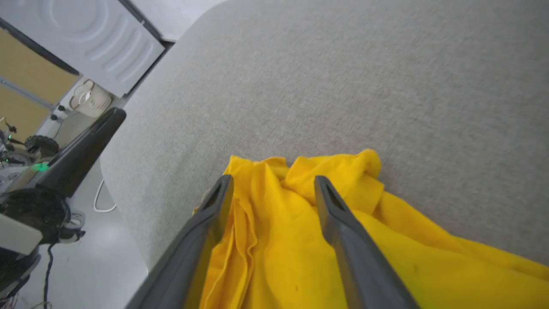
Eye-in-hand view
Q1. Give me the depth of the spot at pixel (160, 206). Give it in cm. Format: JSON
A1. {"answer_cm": 26.3}

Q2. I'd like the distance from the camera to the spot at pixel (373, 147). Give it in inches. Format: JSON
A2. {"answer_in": 6.5}

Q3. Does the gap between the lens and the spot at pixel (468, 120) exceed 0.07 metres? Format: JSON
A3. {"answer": true}

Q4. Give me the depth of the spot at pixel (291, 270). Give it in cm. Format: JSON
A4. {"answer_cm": 12.4}

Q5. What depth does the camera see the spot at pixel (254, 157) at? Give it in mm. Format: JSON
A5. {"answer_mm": 213}

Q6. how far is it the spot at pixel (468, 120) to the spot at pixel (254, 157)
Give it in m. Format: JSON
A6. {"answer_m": 0.174}

